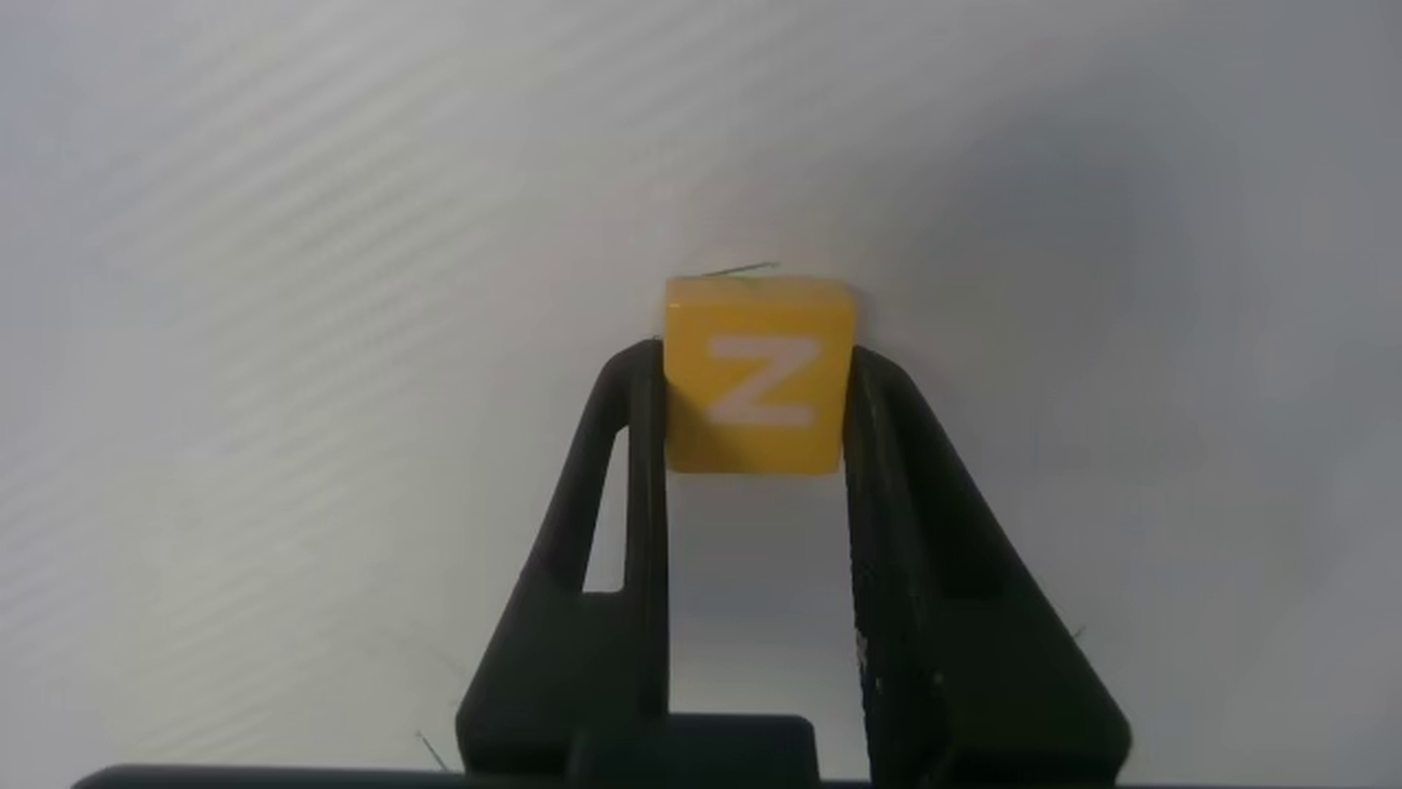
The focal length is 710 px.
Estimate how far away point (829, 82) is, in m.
0.113
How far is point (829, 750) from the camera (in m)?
0.170
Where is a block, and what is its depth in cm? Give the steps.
Position in the image: (761, 329)
Edge pixels: (760, 277), (760, 472)
Size in the image = 472 - 277 = 195 px
Real size ≈ 3.3 cm
Depth = focal length × real size / size in the image = 710 × 3.3 / 195 = 12.0 cm
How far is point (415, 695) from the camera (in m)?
0.159
